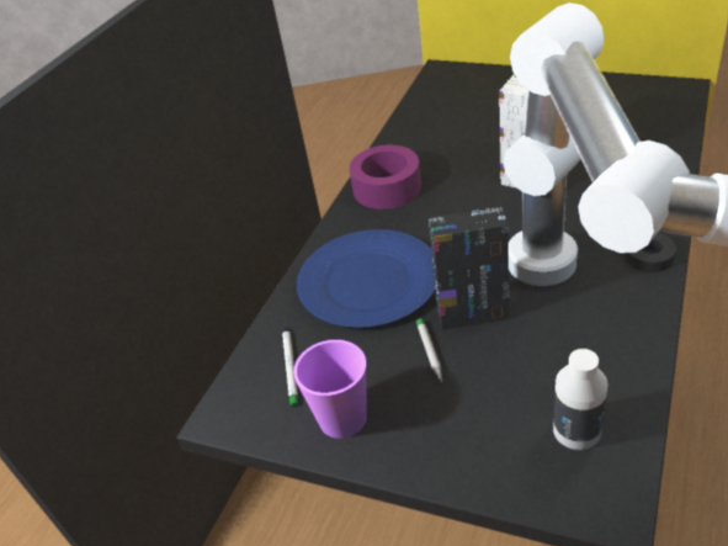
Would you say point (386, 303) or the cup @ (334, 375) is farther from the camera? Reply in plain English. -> That would be point (386, 303).
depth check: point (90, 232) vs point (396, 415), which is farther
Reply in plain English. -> Point (90, 232) is further away.
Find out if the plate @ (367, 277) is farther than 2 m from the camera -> no
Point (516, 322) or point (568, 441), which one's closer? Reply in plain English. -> Should be point (568, 441).
